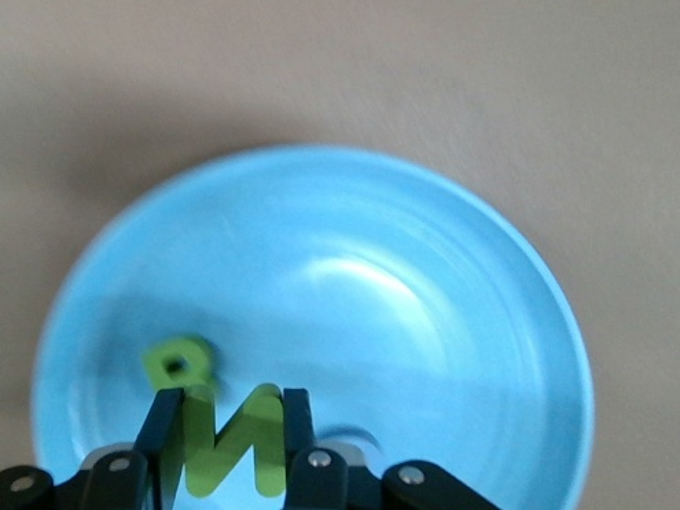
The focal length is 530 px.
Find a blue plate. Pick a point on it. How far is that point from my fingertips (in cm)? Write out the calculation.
Where the fingertips would meet: pixel (231, 418), depth ≈ 16.4 cm
Blue plate: pixel (348, 276), depth ≈ 20.0 cm
Ahead = object depth − fingertip depth = 20.0 − 16.4 = 3.6 cm
Right of the fingertips ≈ 4.1 cm
Down from the fingertips ≈ -4.0 cm
Distance = √(ahead² + right² + down²) = √(3.6² + 4.1² + (-4.0)²) = 6.8 cm
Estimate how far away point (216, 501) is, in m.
0.21
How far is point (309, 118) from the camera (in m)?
0.20
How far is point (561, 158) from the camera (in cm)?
20.0
